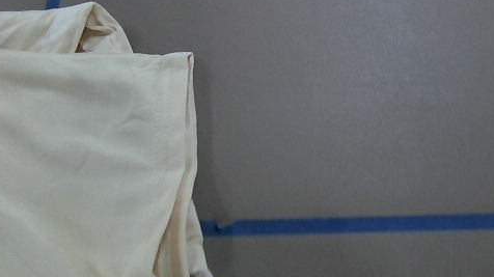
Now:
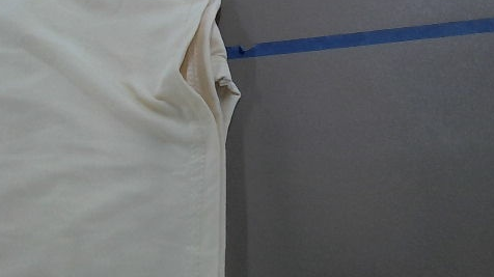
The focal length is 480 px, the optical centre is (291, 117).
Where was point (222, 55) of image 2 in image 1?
[198, 241]
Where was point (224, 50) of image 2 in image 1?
[200, 233]
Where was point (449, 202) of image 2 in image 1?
out of view
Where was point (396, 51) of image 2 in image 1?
[381, 245]
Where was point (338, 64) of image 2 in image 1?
[321, 255]
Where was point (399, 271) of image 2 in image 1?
out of view
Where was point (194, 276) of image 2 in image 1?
out of view
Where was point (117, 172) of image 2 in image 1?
out of view
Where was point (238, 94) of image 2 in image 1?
out of view
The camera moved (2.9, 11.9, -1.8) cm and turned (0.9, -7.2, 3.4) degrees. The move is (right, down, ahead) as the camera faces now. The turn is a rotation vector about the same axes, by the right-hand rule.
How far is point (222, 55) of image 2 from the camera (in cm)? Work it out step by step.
Same point in image 1: (198, 241)
Lens distortion: small
Without the rotation = (198, 241) rotated by (-0.9, 7.2, -3.4) degrees = (267, 251)
Disparity in y = 251 - 55 = 196 px
Pixels from centre = 251 - 117 = 134 px
Depth = (focal length · move down - pixels from centre · move ahead) / disparity = (480 · 11.9 - 134 · (-1.8)) / 196 = (5712 - (-241.2)) / 196 = 5953.2 / 196 = 30.4 cm
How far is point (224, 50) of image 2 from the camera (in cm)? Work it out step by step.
Same point in image 1: (200, 233)
Lens distortion: small
Without the rotation = (200, 233) rotated by (-0.9, 7.2, -3.4) degrees = (268, 243)
Disparity in y = 243 - 50 = 193 px
Pixels from centre = 243 - 117 = 126 px
Depth = (focal length · move down - pixels from centre · move ahead) / disparity = (480 · 11.9 - 126 · (-1.8)) / 193 = (5712 - (-226.8)) / 193 = 5938.8 / 193 = 30.8 cm
